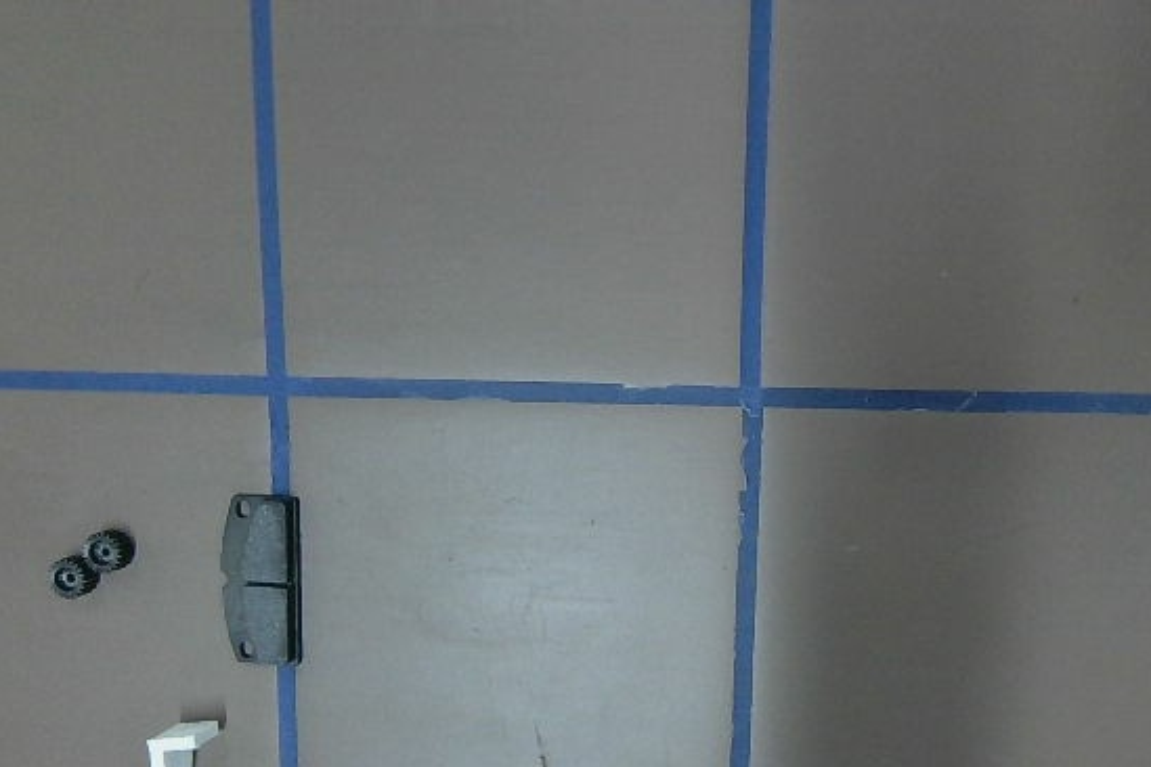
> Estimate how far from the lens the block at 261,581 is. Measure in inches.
Approximately 19.6 in.
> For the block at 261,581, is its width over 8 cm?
No
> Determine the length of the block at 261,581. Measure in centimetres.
It comes to about 8.8 cm.
